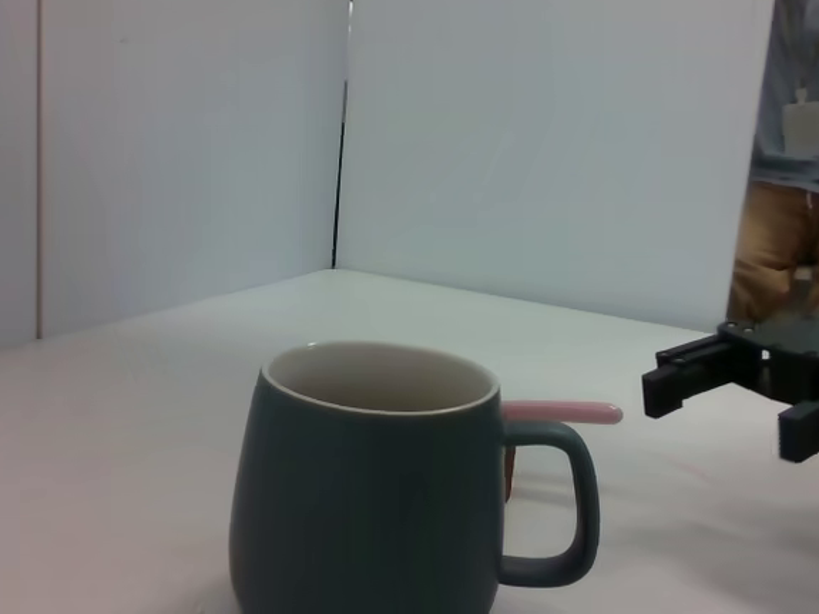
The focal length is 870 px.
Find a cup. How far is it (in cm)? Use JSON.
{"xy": [381, 485], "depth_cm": 24.6}
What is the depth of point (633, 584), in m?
0.341
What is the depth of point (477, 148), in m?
0.880
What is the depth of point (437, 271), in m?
0.917
